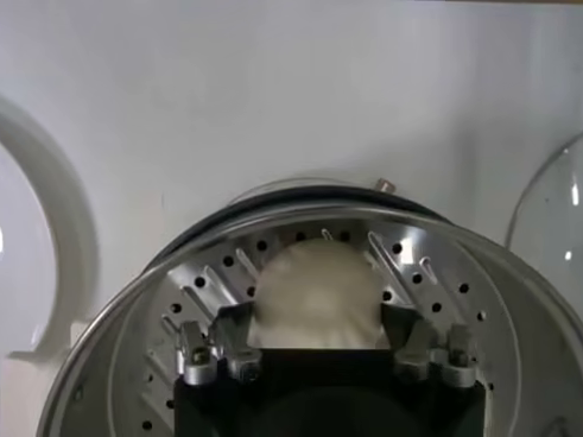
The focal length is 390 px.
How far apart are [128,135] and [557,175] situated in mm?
432

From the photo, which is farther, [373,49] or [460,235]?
[373,49]

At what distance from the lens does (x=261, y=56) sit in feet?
1.208

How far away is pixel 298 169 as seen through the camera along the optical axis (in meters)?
0.387

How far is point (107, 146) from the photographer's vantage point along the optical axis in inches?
14.72

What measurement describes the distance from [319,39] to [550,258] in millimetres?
331

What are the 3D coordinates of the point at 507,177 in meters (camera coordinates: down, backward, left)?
(-0.042, -0.400, -0.222)

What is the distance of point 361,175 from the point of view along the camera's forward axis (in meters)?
0.392

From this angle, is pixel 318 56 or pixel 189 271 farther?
pixel 318 56

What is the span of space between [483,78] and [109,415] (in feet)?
1.399

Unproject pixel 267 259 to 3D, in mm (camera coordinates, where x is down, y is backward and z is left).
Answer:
(25, -243, 15)

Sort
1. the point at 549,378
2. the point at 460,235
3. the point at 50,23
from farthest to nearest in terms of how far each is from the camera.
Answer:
the point at 50,23, the point at 549,378, the point at 460,235

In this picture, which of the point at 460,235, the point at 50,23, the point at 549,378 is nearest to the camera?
the point at 460,235

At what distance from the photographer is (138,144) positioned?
375 millimetres

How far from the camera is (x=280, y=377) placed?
0.149 meters

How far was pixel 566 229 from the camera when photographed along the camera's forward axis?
0.412 m

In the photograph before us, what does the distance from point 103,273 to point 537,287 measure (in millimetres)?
369

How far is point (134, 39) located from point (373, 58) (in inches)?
8.71

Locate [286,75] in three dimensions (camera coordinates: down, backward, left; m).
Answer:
(-0.135, -0.372, 0.004)

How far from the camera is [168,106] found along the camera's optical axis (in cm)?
37.1

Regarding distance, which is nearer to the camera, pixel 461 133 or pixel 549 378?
pixel 549 378

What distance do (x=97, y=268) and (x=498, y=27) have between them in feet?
1.500

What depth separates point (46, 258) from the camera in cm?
36.7
